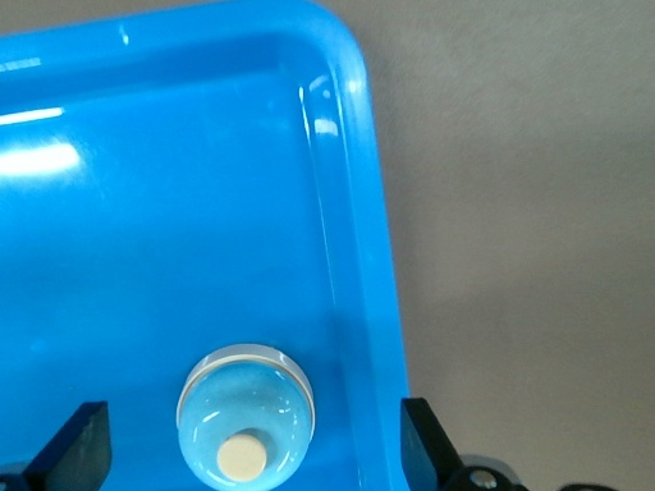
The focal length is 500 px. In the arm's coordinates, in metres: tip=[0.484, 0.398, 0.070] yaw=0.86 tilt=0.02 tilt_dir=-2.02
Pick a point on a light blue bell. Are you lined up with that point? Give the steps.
Light blue bell: pixel (244, 435)
Spot straight below the gripper: (265, 336)
Error right in the image ≈ -0.006 m
Error up in the image ≈ -0.029 m
Image right, in the arm's axes = (cos(yaw), sin(yaw)) = (cos(0.86), sin(0.86)) = (0.652, 0.758)
Image up, in the arm's axes = (-sin(yaw), cos(yaw)) = (-0.758, 0.652)
Move = error right × image right + error up × image up = -0.006 × (0.652, 0.758) + (-0.029) × (-0.758, 0.652) = (0.018, -0.023) m
Target = tip + move = (0.484, 0.398) + (0.018, -0.023) = (0.502, 0.375) m
Distance to move = √(0.018² + (-0.023)²) = 0.029 m
Lined up (within 0.02 m)? 0.029 ≥ 0.02, so no
